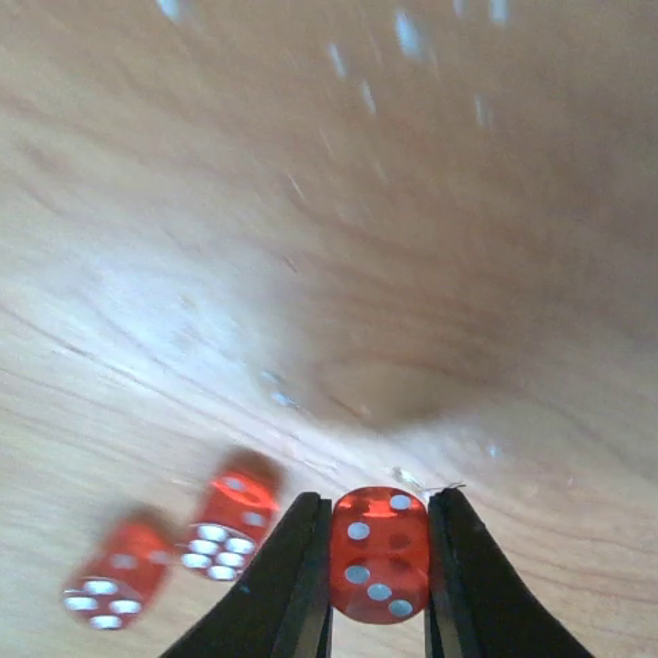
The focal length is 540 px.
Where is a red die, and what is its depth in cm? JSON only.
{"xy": [380, 535], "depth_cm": 8.5}
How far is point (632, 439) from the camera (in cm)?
11.4
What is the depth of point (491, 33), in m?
0.089
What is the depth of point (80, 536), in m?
0.129
